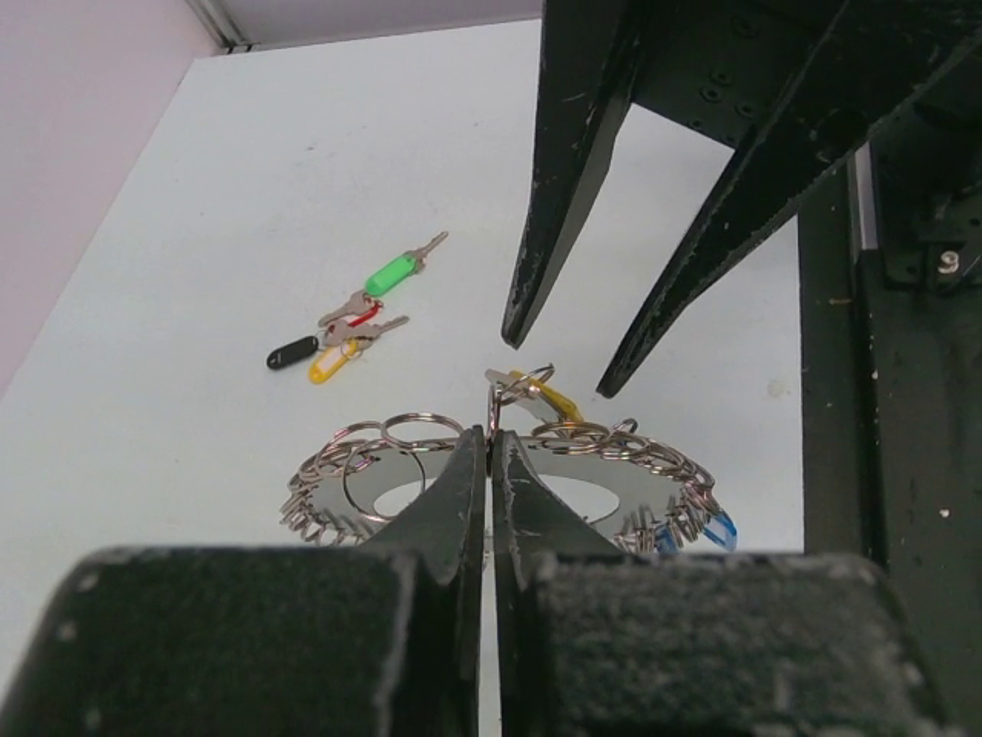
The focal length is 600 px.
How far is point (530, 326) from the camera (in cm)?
16.5
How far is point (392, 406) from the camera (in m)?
0.46
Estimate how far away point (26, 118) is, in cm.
58.7
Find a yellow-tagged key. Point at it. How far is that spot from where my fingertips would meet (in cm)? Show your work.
Where the fingertips would meet: pixel (488, 444), depth ≈ 14.9 cm
Yellow-tagged key: pixel (335, 356), depth ≈ 49.0 cm
Ahead = object depth - fingertip depth = 49.0 - 14.9 = 34.1 cm
Right of the fingertips ≈ -13.0 cm
Down from the fingertips ≈ -3.1 cm
Distance = √(ahead² + right² + down²) = √(34.1² + (-13.0)² + (-3.1)²) = 36.6 cm
